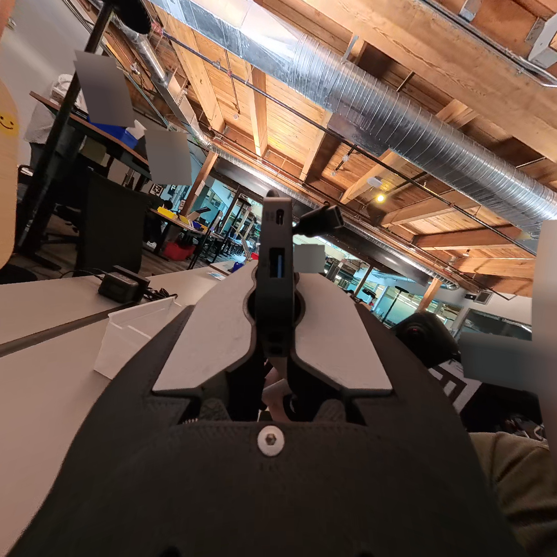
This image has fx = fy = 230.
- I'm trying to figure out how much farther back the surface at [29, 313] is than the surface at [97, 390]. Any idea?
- ~7.4 cm.
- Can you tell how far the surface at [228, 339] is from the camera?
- ~7.8 cm.
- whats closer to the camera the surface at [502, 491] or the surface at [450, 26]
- The surface at [502, 491].
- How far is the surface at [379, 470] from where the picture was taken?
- ~4.6 cm.
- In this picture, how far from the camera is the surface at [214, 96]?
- ~497.1 cm.
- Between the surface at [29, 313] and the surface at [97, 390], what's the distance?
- ~22.4 cm.
